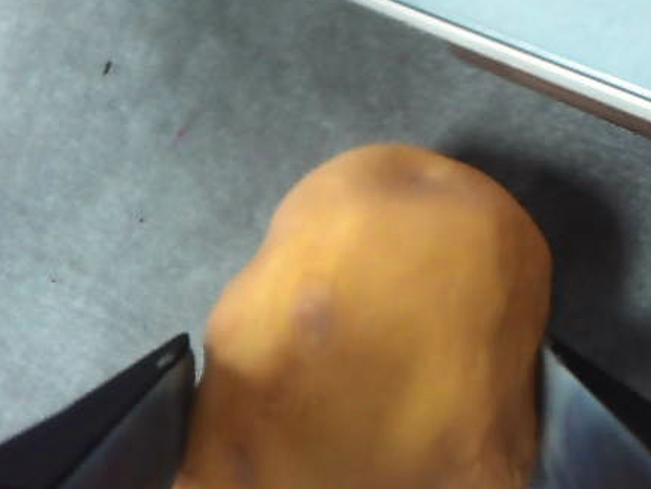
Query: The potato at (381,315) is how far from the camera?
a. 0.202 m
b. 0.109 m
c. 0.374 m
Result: b
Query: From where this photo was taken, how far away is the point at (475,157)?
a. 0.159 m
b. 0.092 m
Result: a
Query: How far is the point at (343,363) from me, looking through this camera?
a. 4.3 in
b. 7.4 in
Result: a
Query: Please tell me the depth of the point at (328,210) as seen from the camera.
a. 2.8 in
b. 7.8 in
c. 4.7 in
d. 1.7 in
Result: c
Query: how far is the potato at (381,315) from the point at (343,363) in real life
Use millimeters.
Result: 10 mm
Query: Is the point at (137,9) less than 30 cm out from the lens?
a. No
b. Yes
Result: b
